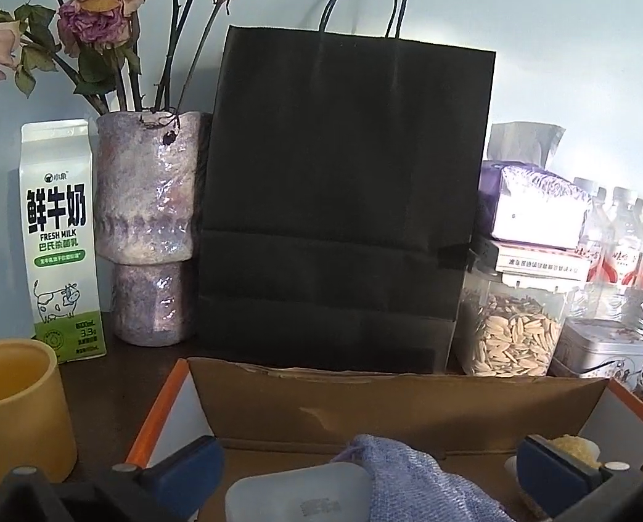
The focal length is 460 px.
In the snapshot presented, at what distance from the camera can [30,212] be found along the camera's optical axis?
0.360 meters

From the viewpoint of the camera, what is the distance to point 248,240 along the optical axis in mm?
435

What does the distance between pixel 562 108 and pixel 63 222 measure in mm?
560

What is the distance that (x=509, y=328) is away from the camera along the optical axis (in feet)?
1.413

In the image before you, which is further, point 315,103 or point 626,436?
point 315,103

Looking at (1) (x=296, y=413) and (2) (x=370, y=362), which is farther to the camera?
(2) (x=370, y=362)

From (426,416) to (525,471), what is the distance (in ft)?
0.650

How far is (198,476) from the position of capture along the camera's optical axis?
4.40 inches

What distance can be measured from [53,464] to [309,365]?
0.269m

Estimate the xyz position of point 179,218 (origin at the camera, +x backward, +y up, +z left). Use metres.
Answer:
(-0.432, 0.044, 0.138)

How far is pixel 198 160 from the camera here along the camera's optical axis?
1.435 ft

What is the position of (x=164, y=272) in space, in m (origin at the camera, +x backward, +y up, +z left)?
(-0.453, -0.009, 0.160)

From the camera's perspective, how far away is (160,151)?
0.407 meters

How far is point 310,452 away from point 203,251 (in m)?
0.220

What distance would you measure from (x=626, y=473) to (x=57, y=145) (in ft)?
1.514

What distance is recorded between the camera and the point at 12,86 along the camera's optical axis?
506 millimetres

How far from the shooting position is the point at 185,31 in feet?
1.544

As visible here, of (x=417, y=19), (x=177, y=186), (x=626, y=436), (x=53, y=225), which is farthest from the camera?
(x=417, y=19)

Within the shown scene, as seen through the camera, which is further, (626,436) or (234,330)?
(234,330)

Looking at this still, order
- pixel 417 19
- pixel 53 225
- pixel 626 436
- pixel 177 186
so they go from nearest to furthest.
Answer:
pixel 626 436 → pixel 53 225 → pixel 177 186 → pixel 417 19

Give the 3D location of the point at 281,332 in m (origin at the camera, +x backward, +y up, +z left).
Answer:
(-0.449, -0.070, 0.040)

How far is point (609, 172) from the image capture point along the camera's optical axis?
1.651 ft

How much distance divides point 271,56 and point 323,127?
0.088m
